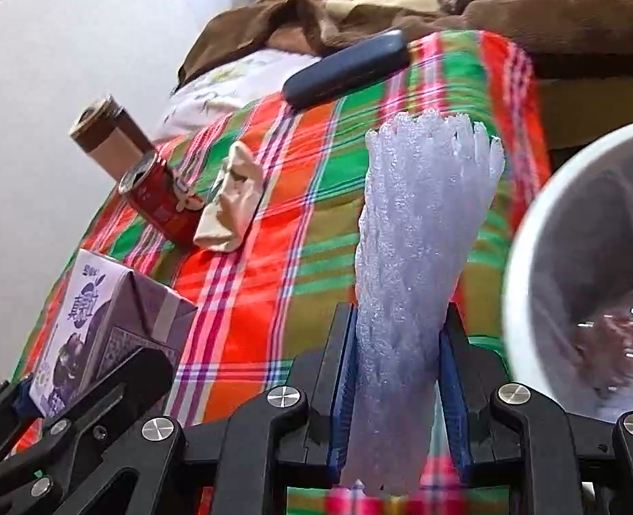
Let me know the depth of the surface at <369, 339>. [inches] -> Somewhere near 4.0 inches.
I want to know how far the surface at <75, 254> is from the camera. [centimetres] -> Roughly 56.4 centimetres.
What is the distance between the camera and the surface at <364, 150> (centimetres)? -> Somewhere near 32.4 centimetres.
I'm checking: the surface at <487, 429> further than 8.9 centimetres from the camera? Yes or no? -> No.
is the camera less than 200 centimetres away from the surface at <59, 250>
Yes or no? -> Yes.
